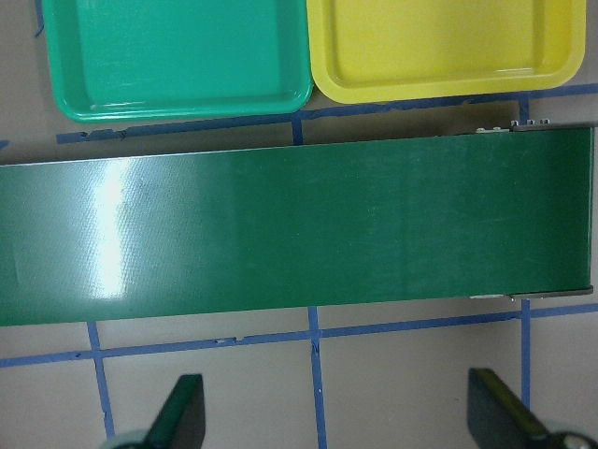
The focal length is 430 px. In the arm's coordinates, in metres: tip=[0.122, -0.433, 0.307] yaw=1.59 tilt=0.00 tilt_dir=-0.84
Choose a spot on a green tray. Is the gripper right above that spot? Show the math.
Green tray: pixel (129, 60)
Where the gripper would land: (315, 263)
Offset right in the image ≈ -0.182 m
Offset up in the image ≈ 0.201 m
Image right, in the arm's axes = (cos(yaw), sin(yaw)) = (cos(1.59), sin(1.59)) = (-0.019, 1.000)
Image up, in the arm's axes = (-sin(yaw), cos(yaw)) = (-1.000, -0.019)
Move = offset right × image right + offset up × image up = -0.182 × (-0.019, 1.000) + 0.201 × (-1.000, -0.019) = (-0.198, -0.186) m
New position = tip + move = (0.122, -0.433) + (-0.198, -0.186) = (-0.076, -0.619) m
Distance to move = √((-0.198)² + (-0.186)²) = 0.272 m
Lined up (within 0.02 m)? 0.272 ≥ 0.02, so no
